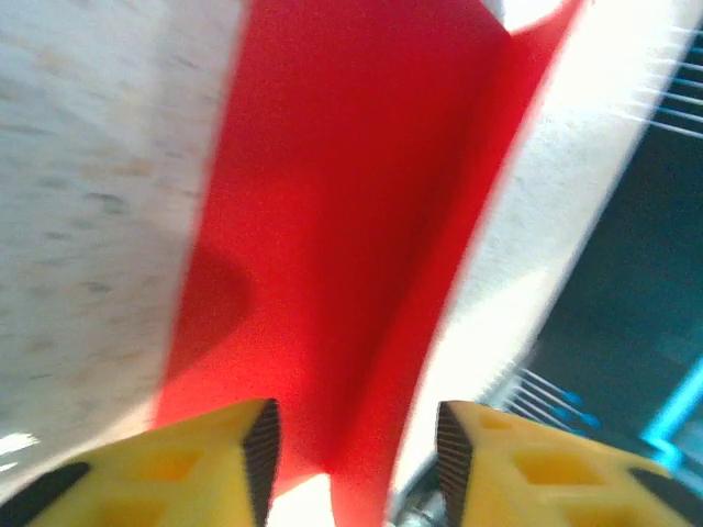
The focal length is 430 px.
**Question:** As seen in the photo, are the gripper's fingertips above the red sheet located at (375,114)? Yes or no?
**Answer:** No.

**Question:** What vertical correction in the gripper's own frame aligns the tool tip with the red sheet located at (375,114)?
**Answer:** Up 5.7 cm.

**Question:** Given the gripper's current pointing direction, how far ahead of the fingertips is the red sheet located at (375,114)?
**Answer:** 4.7 cm.

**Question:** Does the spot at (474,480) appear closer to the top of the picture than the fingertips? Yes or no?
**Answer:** No.

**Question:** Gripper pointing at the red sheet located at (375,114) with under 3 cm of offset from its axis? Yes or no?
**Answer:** No.

